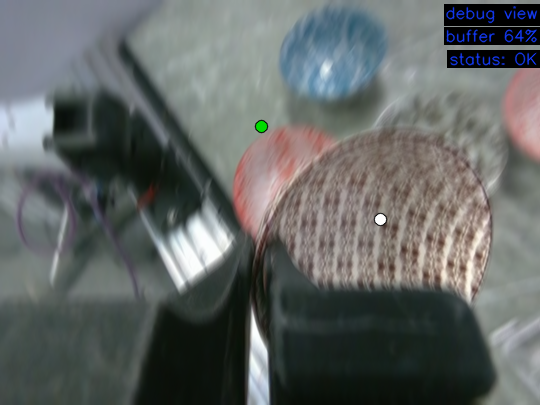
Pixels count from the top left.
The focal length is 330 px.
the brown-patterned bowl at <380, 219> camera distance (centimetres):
19
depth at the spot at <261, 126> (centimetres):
43
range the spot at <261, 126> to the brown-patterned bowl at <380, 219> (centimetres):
28
